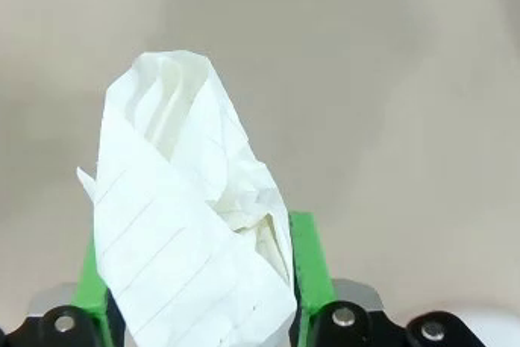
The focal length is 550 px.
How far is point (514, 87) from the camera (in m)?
0.251
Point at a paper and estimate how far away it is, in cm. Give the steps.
Position in the image: (194, 253)
Edge pixels: (107, 285), (281, 198)
Apparent size = sqrt((281 - 107)^2 + (285 - 198)^2) = 195 px
Actual size: about 4.0 cm
Distance from the camera = focal length * actual size / apparent size = 550 * 4.0 / 195 = 11.3 cm
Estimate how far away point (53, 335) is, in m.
0.093
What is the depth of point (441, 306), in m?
0.298
